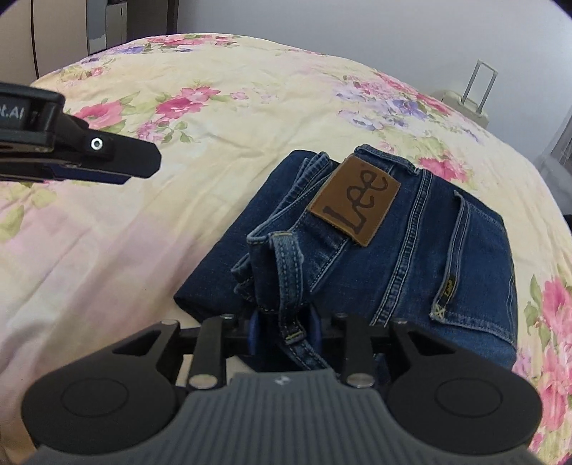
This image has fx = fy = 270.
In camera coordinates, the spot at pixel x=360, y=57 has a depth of 1508 mm.
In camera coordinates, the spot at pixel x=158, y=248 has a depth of 199 mm.
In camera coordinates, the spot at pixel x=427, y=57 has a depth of 1295 mm.
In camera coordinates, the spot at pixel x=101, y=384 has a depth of 46 mm.
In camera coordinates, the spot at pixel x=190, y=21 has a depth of 1669 mm.
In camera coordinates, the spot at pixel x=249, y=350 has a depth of 88 mm.
